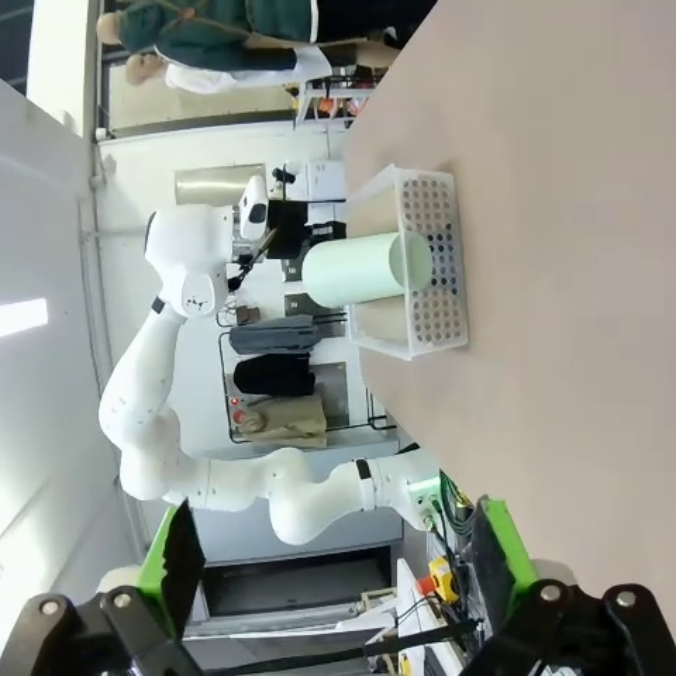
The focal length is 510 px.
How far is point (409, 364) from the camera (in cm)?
81.1
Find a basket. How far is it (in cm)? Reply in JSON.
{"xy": [438, 261], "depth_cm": 53.1}
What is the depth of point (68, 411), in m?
3.272
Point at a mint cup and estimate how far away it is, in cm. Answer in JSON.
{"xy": [361, 268], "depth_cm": 54.8}
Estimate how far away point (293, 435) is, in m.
4.148
